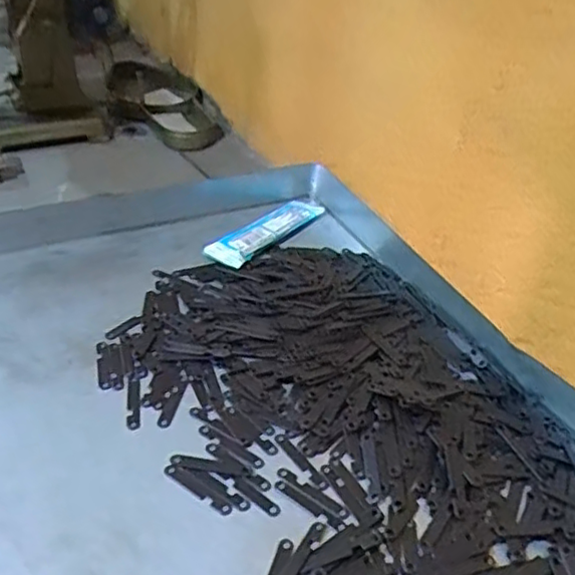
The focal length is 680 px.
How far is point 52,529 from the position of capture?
387mm

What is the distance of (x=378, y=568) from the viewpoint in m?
0.37

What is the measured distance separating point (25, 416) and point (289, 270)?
0.25m

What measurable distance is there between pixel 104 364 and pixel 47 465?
9.4 centimetres

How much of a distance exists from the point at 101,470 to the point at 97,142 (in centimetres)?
216.8

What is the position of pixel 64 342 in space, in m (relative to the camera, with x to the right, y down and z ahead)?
(-0.170, 0.042, 0.517)

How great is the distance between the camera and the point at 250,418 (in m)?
0.46

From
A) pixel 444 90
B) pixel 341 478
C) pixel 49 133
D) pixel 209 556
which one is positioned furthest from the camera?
pixel 49 133

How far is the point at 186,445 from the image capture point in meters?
0.43

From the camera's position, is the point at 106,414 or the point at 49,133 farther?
the point at 49,133

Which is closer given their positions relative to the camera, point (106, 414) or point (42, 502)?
point (42, 502)

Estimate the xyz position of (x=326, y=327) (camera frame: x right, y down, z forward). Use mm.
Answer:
(31, 32, 537)

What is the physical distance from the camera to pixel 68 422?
1.495 feet

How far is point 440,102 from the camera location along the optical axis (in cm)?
170.0

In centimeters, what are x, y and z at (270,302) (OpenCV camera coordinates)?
(-1.4, 1.3, 56.1)

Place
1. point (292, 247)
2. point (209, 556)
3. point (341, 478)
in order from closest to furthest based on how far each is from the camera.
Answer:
point (209, 556)
point (341, 478)
point (292, 247)

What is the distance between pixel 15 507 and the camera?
0.40 metres

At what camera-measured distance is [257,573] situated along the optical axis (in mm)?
366

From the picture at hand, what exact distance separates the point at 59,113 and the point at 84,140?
0.676 feet

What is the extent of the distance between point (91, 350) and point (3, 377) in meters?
0.06

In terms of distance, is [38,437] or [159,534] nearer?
[159,534]

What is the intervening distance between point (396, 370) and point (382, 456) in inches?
3.03

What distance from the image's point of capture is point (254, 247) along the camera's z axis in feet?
2.07
